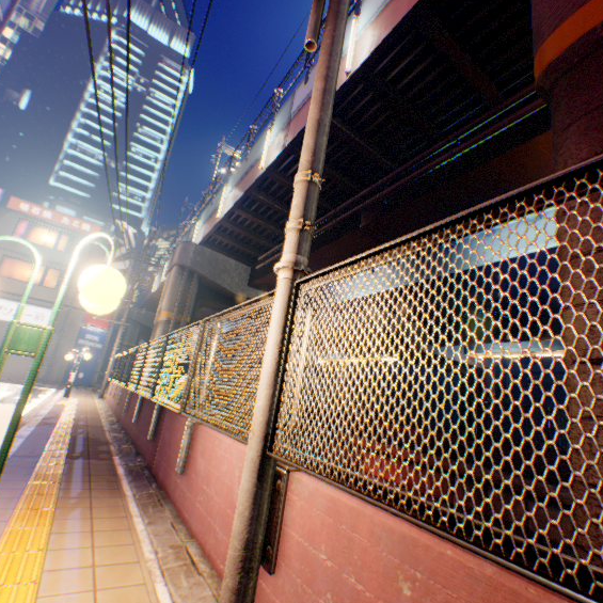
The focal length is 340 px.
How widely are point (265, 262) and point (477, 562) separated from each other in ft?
59.4

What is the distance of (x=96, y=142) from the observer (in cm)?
5557

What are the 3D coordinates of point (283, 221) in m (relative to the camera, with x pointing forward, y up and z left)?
(16.25, 3.82, 0.83)

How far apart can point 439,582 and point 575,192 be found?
4.77 feet

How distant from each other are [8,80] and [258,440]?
72.3 meters

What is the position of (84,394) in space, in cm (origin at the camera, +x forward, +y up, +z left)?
(1988, -528, 1234)

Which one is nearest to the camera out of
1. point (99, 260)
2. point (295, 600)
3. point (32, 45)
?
point (295, 600)

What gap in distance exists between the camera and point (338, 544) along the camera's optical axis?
68.2 inches

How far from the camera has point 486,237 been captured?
554 inches

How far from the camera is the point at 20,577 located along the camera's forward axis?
7.88ft

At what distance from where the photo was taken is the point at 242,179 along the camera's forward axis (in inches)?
599

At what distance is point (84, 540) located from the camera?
121 inches

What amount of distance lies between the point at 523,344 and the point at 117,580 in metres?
31.6

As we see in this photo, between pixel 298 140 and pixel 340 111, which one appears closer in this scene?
pixel 340 111

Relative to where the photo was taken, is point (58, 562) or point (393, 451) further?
point (393, 451)

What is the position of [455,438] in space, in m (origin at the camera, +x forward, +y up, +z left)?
(12.53, -5.06, -5.74)

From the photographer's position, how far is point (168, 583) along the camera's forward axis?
259cm

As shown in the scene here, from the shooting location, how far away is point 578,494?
218 cm

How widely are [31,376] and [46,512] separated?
2190mm

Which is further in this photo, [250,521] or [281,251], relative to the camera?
[281,251]

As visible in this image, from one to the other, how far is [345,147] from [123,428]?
35.1 feet

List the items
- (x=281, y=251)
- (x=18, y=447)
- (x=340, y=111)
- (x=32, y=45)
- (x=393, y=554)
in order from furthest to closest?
(x=32, y=45) → (x=281, y=251) → (x=340, y=111) → (x=18, y=447) → (x=393, y=554)

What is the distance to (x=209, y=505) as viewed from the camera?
10.6ft
